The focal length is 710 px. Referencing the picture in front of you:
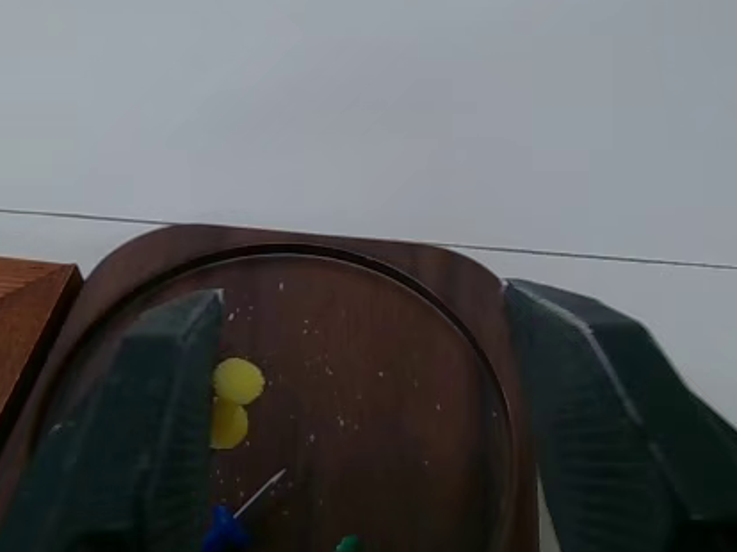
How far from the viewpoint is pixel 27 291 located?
0.469 feet

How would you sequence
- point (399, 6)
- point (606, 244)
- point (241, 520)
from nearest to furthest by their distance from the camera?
point (241, 520) < point (606, 244) < point (399, 6)

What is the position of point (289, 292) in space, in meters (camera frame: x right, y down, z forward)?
(-0.017, 0.004, 0.152)

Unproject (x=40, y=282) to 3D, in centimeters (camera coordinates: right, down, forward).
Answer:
(-7.0, 0.1, 14.5)

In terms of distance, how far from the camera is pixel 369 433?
13.4 centimetres

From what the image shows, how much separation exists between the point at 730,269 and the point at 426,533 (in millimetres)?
102

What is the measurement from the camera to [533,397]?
0.11 metres

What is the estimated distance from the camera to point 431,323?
14.9cm

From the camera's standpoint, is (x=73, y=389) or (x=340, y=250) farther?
(x=340, y=250)

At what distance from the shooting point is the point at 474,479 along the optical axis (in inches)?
5.05

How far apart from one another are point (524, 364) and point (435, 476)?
0.03 meters

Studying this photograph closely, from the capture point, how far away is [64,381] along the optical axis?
0.438 ft

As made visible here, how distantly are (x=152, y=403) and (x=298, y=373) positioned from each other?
74 millimetres

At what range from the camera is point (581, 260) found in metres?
0.17

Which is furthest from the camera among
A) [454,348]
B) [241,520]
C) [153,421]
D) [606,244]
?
[606,244]

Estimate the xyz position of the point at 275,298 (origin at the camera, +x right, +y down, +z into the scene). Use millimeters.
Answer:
(-20, 5, 151)

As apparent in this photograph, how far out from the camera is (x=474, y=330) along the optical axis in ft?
0.48

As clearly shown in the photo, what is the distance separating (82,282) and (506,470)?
9.6 centimetres

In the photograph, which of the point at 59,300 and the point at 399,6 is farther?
the point at 399,6

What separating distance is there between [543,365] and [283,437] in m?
0.06

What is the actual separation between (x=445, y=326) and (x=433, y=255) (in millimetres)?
17

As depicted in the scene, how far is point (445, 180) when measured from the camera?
0.19 metres

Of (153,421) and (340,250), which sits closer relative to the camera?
(153,421)
